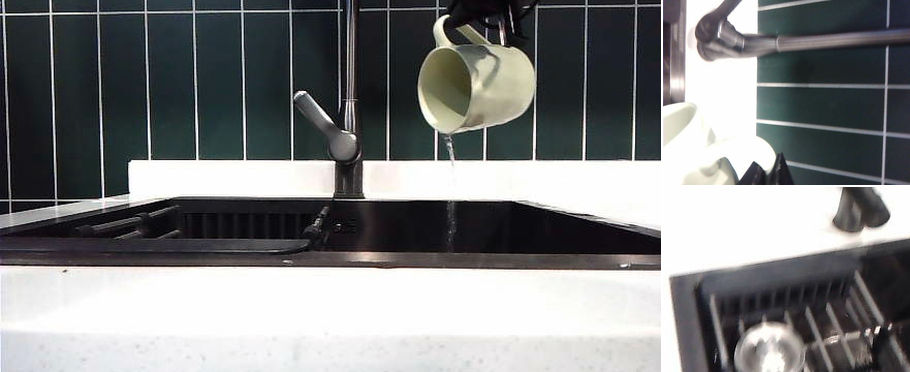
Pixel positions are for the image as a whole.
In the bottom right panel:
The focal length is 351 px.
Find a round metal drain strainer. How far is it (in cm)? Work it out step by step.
Position in the image: (770, 355)
Edge pixels: (735, 353), (804, 360)
Apparent size = sqrt((804 - 735)**2 + (360 - 353)**2) = 69 px
Physical size ~ 8.5 cm
Distance = focal length * physical size / apparent size = 351 * 8.5 / 69 = 43.2 cm
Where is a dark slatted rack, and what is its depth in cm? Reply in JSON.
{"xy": [827, 360], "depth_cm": 45.6}
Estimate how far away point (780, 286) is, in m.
0.45
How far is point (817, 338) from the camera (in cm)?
47.6
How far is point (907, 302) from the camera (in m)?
0.64
